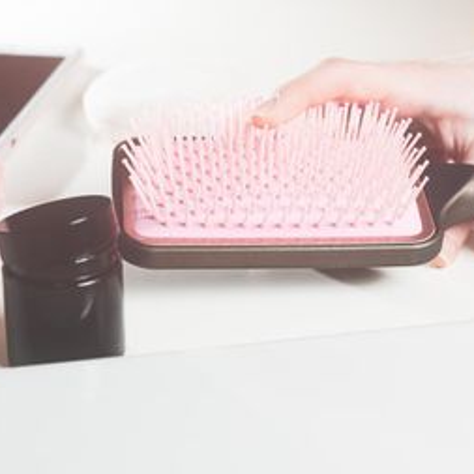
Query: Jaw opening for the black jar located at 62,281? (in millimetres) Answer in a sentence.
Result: To grasp the black jar located at 62,281, the gripper must open about 45 millimetres.
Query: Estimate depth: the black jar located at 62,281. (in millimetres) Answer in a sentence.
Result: The range from the camera to the black jar located at 62,281 is 767 millimetres.
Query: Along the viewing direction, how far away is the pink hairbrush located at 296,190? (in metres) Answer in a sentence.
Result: The pink hairbrush located at 296,190 is at a depth of 0.840 metres.
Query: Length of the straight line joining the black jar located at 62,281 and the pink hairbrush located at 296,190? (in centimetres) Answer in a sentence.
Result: Going straight from the black jar located at 62,281 to the pink hairbrush located at 296,190 covers 11.6 centimetres.
